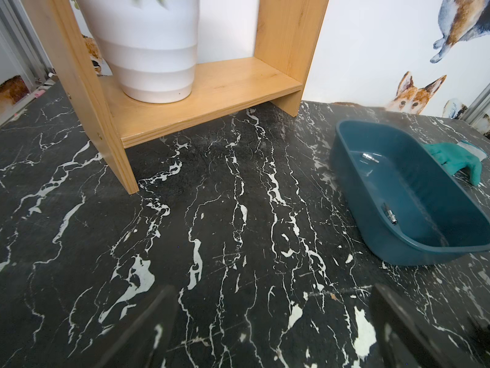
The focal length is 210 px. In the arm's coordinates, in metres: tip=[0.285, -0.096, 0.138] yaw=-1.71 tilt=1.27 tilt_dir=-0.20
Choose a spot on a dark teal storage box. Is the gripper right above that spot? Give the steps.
Dark teal storage box: pixel (443, 228)
Going straight down, the gripper lands at: (245, 348)
Error right in the image ≈ 0.286 m
Error up in the image ≈ 0.141 m
Image right, in the arm's axes = (cos(yaw), sin(yaw)) = (cos(-1.71), sin(-1.71)) = (-0.139, -0.990)
Image up, in the arm's axes = (-sin(yaw), cos(yaw)) = (0.990, -0.139)
Move = error right × image right + error up × image up = 0.286 × (-0.139, -0.990) + 0.141 × (0.990, -0.139) = (0.100, -0.303) m
Goal = tip + move = (0.285, -0.096) + (0.100, -0.303) = (0.385, -0.399) m
Length of the move = √(0.100² + (-0.303)²) = 0.319 m
Lined up (within 0.02 m)? 0.319 ≥ 0.02, so no
